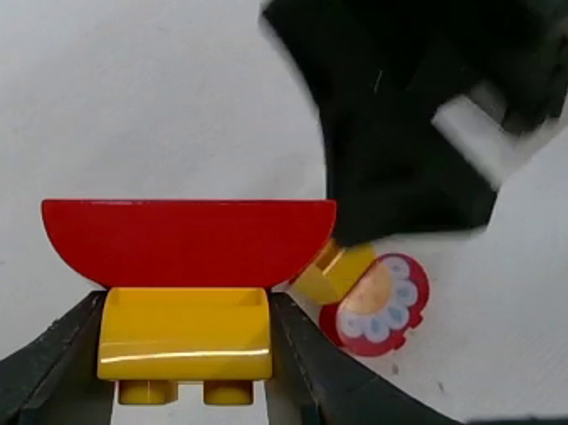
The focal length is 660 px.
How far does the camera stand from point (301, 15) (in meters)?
0.213

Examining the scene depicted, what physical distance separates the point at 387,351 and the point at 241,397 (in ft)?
0.902

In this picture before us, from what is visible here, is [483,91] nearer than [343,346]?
Yes

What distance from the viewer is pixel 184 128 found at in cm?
44.5

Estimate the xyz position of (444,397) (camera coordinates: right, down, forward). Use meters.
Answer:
(0.090, 0.105, 0.380)

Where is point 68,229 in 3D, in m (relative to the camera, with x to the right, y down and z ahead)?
(-0.045, 0.003, 0.134)

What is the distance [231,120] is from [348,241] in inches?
7.86

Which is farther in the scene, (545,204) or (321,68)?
(545,204)

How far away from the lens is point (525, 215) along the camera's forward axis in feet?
1.396

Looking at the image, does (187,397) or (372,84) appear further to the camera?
(187,397)

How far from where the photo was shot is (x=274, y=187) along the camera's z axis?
42.9cm

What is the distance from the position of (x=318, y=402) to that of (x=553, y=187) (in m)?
0.389

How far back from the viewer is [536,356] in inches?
15.39

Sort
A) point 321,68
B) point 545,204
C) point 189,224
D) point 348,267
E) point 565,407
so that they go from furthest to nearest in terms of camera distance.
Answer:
point 545,204, point 565,407, point 348,267, point 321,68, point 189,224

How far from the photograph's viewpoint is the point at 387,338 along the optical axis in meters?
0.362

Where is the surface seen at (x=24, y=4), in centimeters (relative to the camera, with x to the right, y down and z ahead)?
(-19.7, -15.8, 48.4)

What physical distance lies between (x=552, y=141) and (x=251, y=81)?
20.1 centimetres

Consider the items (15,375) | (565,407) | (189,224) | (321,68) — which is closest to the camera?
(15,375)

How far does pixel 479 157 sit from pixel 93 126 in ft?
0.845

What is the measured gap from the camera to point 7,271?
1.319 ft

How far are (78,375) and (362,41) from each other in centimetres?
15.2

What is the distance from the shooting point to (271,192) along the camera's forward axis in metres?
0.428

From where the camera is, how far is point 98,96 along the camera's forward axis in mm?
453
